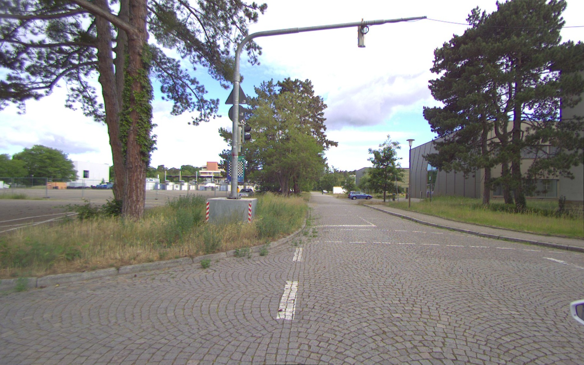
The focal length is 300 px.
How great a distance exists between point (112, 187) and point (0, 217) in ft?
13.2

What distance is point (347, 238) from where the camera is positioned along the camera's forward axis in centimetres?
903

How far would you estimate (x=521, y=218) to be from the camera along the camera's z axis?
1285 cm

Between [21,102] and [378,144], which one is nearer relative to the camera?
[21,102]

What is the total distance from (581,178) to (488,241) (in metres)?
21.1

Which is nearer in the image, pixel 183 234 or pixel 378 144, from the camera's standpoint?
pixel 183 234

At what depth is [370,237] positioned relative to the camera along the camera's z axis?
906 centimetres

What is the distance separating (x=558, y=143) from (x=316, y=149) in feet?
75.2

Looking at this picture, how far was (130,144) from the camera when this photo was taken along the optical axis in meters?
9.43

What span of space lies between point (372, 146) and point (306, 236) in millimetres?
29703

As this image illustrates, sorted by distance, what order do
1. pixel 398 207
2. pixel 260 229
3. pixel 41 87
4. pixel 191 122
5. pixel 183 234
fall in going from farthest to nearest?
pixel 398 207 → pixel 191 122 → pixel 41 87 → pixel 260 229 → pixel 183 234

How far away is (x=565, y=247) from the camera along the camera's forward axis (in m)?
9.07

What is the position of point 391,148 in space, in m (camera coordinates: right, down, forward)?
(11.31, -4.05, 35.03)

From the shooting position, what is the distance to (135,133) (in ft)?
30.8

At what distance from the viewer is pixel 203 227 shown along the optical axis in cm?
698

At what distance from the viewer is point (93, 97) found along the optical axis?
14409 mm

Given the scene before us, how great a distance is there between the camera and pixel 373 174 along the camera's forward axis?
34.6 metres

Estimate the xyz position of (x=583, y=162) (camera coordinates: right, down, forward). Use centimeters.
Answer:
(2199, -161, 2279)

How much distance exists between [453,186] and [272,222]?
42323 millimetres

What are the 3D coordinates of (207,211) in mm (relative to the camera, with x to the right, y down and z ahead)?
(-2670, 786, 9259)

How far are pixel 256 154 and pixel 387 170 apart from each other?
55.6 ft

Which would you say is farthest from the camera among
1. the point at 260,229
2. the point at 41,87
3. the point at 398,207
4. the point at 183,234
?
the point at 398,207

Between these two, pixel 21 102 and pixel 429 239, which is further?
pixel 21 102
